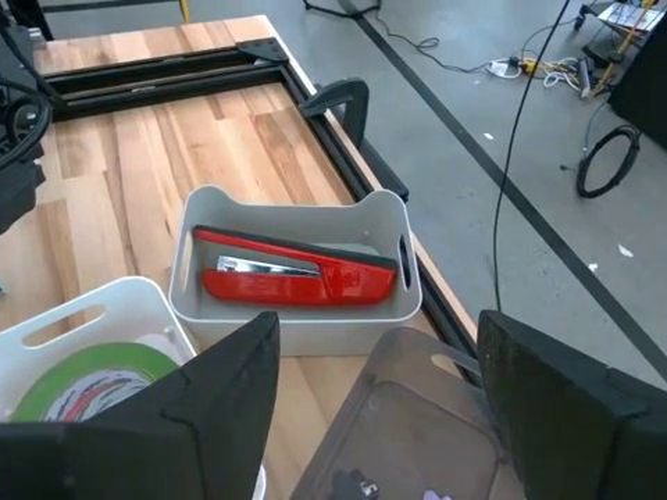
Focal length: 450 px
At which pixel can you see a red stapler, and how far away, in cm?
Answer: <305, 282>, 40cm
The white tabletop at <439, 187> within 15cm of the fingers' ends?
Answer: I don't see any white tabletop in this image.
